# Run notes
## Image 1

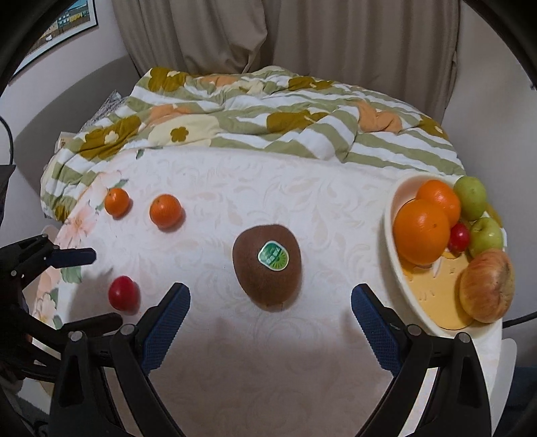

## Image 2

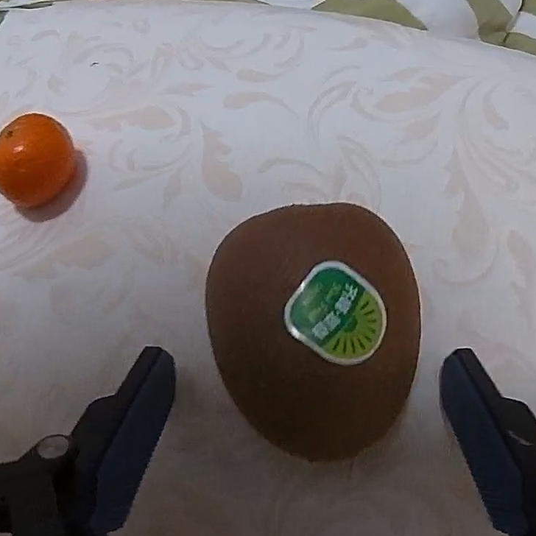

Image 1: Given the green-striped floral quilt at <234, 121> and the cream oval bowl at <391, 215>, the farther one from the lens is the green-striped floral quilt.
